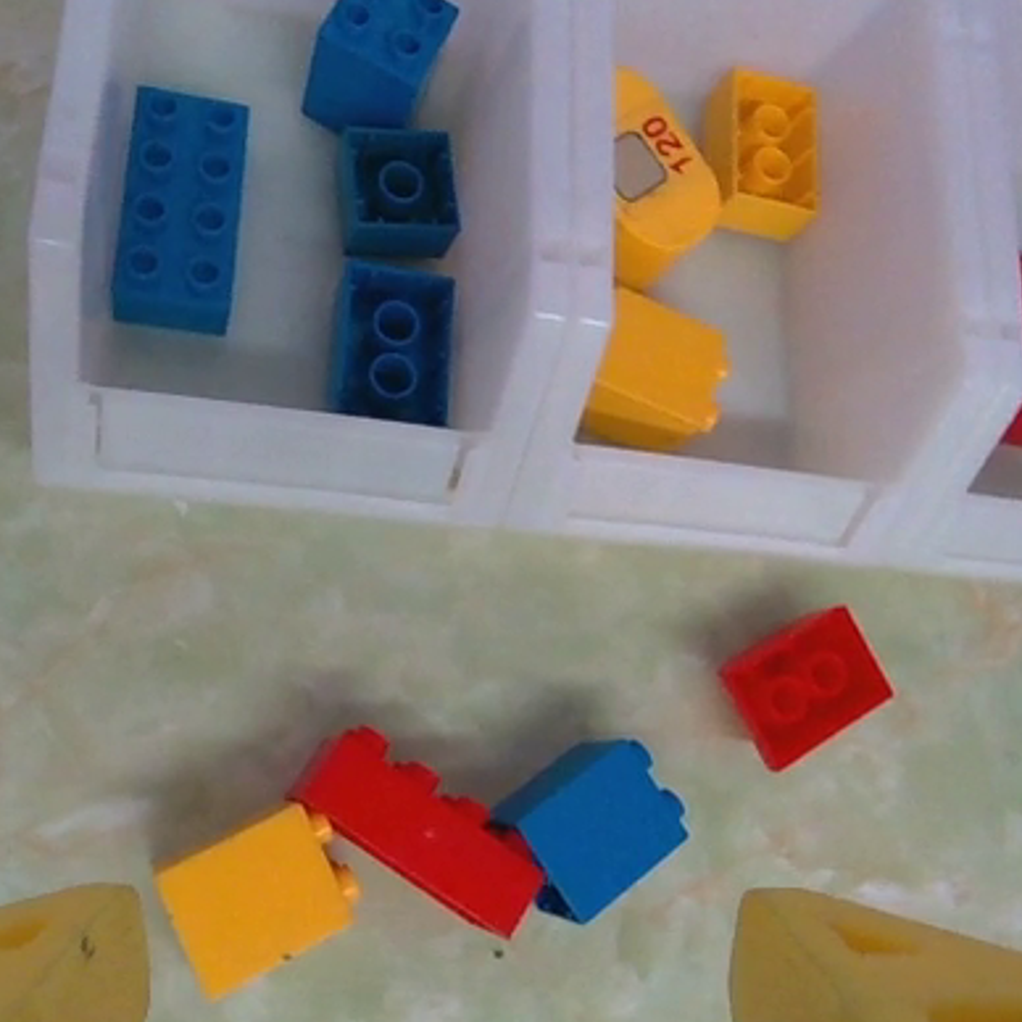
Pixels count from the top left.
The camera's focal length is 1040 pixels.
Question: One person says the blue brick @ column 591, row 828 is left of the yellow brick @ column 256, row 896 in the camera view; another says right. Which word did the mistaken person use: right or left?
Answer: Left

Question: To slide the notched red brick @ column 422, row 828 toward the blue brick @ column 591, row 828, which way should I push it, left or right, from the camera's view?
Answer: Right

Question: From the camera's view, the space between the yellow brick @ column 256, row 896 and the notched red brick @ column 422, row 828 lies on which side of the yellow brick @ column 256, row 896, right or left?
Answer: Right

